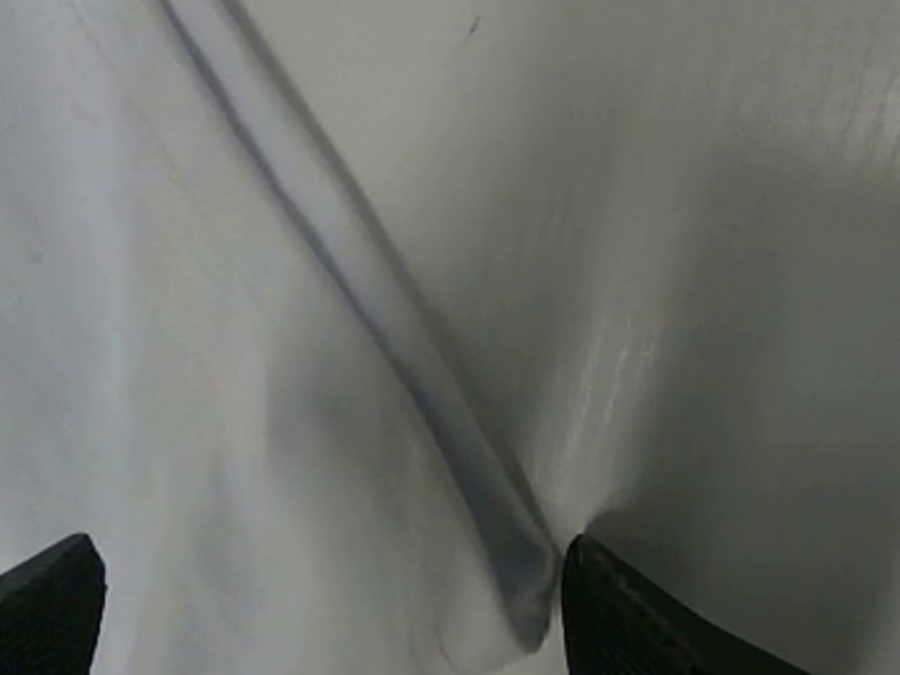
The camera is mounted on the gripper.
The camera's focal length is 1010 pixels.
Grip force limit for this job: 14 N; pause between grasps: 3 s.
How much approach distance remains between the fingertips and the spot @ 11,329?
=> Roughly 6.7 cm
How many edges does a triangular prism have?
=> Nine
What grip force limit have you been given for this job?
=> 14 N
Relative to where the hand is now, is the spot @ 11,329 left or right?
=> Left
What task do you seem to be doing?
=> Possibly grasping or handling pale fabric
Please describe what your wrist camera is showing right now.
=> Two dark gripper fingertips reach in at the bottom over a pale, cloth-like material with a long diagonal fold or edge, beside a smooth, greyish surface with faint reflections.
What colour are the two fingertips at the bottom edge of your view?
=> Black
